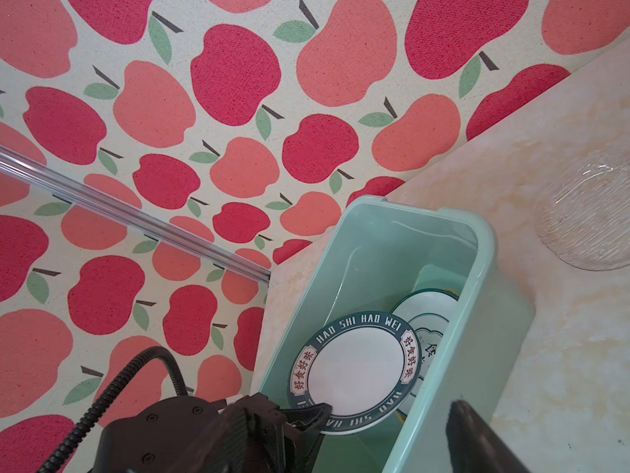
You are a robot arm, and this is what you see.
Looking down the gripper's axis, how far ahead of the tips is the bin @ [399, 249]?
Answer: 39.9 centimetres
Looking at the image, how far left or right of the fingertips is the bin?
Answer: right: 9.9 centimetres
